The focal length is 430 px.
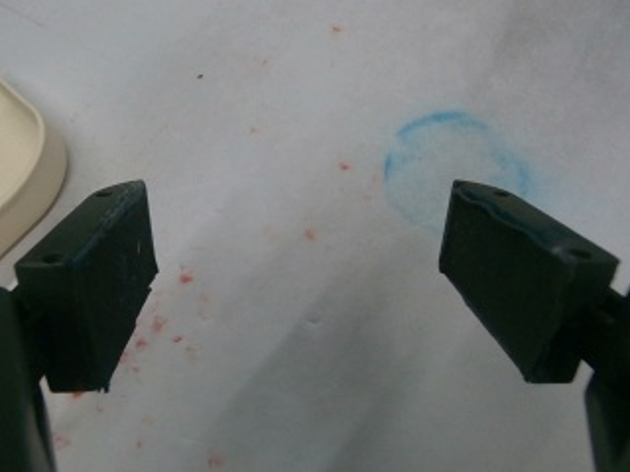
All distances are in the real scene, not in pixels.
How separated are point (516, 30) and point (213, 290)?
5.91 inches

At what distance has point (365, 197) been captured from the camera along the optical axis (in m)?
0.149

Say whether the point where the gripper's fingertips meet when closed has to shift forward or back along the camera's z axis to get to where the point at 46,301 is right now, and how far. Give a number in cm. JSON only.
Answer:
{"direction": "back", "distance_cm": 3.8}

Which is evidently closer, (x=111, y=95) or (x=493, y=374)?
(x=493, y=374)

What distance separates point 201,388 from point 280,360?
0.026m

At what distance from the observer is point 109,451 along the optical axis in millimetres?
125

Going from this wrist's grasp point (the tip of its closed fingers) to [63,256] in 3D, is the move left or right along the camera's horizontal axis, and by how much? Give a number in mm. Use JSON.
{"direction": "left", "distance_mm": 38}

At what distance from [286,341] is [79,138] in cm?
13.4

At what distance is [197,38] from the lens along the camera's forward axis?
0.200 metres

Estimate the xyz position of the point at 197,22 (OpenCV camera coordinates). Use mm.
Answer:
(-58, -105, 205)

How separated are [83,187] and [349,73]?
0.120m

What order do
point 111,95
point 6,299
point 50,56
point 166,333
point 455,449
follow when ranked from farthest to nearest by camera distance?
point 50,56
point 111,95
point 166,333
point 455,449
point 6,299

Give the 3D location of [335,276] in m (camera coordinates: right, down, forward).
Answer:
(0.006, 0.013, 0.139)

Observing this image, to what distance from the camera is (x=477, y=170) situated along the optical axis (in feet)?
0.484

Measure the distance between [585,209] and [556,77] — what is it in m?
0.053

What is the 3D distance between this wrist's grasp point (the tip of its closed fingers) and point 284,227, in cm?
4.2

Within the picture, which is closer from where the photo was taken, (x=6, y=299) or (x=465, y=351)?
(x=6, y=299)

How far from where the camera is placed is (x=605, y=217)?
0.441 ft

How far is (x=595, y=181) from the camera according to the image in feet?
0.458

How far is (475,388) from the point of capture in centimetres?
11.9

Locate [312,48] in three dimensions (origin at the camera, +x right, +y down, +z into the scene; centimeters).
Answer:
(-0.2, -8.1, 18.4)

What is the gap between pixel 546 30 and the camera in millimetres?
168

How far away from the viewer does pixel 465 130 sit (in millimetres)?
154

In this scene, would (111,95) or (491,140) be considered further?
(111,95)

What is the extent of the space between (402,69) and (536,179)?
6.6cm

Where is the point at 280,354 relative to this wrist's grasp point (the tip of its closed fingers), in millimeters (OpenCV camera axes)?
(-5, 41, 23)

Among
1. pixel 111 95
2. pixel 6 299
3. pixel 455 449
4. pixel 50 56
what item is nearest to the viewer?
pixel 6 299
